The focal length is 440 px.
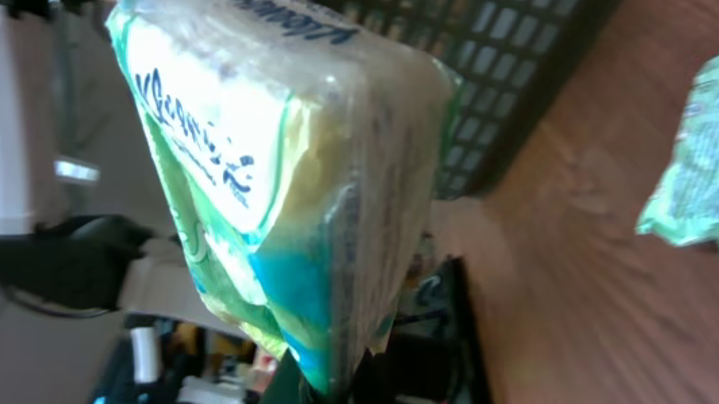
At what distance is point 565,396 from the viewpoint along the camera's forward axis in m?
0.343

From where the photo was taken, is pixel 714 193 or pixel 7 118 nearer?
pixel 714 193

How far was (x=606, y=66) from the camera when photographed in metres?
0.409

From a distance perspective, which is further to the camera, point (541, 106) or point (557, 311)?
point (541, 106)

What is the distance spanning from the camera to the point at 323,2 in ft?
1.230

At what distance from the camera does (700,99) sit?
0.280m

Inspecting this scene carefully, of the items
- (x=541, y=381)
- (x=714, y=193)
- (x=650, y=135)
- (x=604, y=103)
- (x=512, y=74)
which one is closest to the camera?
(x=714, y=193)

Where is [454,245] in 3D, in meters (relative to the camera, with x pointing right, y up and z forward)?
(0.126, -0.058, 0.594)

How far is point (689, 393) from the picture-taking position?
261 millimetres

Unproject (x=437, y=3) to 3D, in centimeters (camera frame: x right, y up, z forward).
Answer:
(6.7, 17.4, 38.9)

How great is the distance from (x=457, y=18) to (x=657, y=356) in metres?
0.303

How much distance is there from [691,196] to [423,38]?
247 mm

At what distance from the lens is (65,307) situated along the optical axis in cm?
33.6

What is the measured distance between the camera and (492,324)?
460 mm

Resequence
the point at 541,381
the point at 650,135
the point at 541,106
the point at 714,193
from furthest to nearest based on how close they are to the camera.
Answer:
the point at 541,106 > the point at 541,381 > the point at 650,135 > the point at 714,193

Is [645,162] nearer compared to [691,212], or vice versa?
[691,212]

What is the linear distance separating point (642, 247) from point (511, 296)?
0.488ft

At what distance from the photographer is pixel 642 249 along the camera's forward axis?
31.8cm

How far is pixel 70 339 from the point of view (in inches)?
104.10

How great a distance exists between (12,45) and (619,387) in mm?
486

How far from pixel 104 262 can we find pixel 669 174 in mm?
399

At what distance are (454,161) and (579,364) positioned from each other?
24.3 centimetres

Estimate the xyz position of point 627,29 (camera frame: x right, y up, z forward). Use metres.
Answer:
(0.234, 0.151, 0.395)
